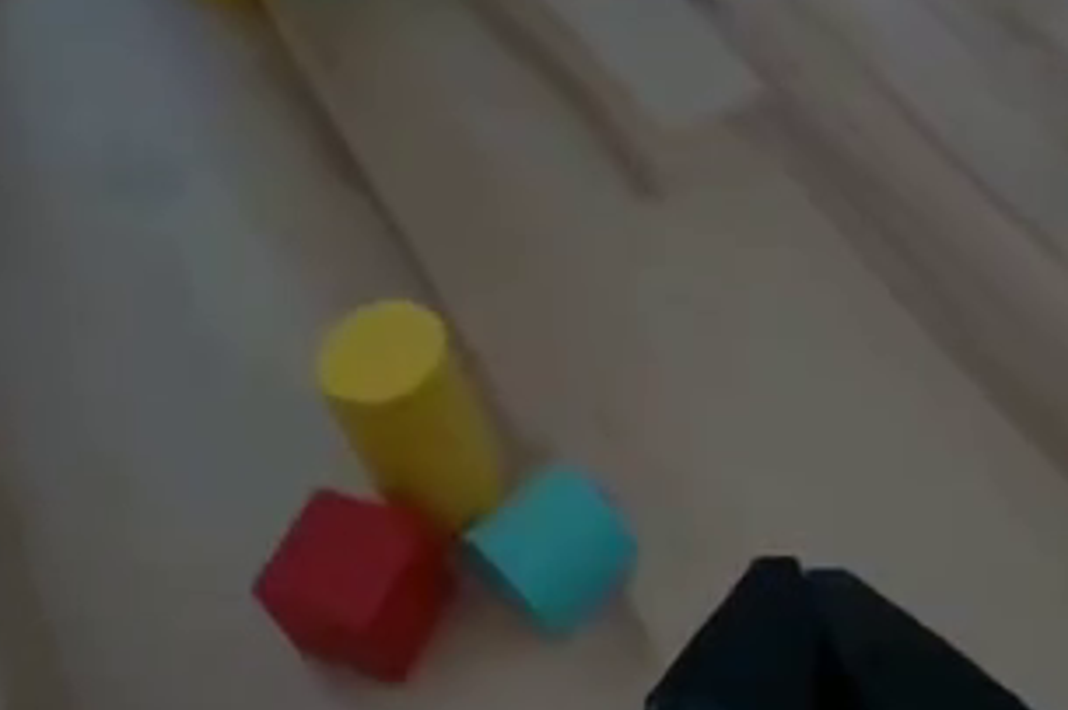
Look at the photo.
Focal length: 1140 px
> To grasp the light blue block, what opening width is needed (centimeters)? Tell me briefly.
The light blue block: about 3.3cm.
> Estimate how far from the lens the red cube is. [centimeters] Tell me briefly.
About 25.0cm.
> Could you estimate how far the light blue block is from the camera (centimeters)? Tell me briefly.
It's about 26.9cm away.
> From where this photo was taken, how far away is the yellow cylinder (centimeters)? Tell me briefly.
24.6cm from the camera.
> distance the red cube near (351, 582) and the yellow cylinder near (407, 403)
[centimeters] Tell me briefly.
Around 4.2cm, point to point.
